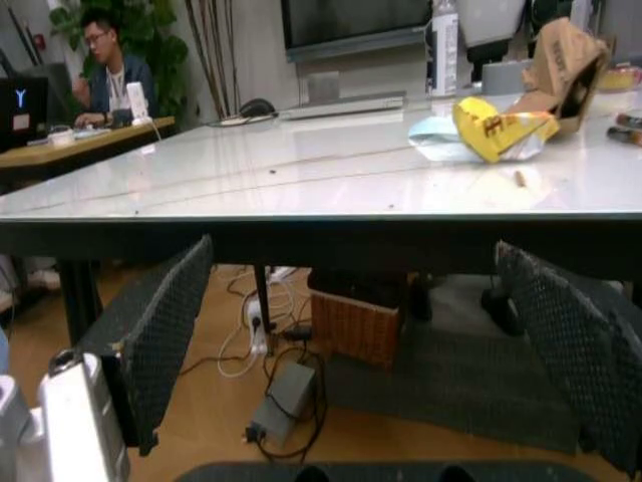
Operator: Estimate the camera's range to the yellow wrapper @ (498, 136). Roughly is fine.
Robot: About 32 centimeters
